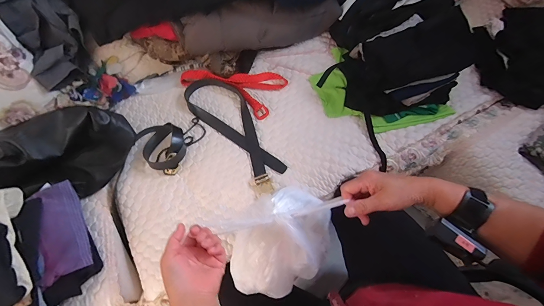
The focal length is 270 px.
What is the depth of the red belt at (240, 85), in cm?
85.2
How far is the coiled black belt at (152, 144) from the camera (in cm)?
76.2
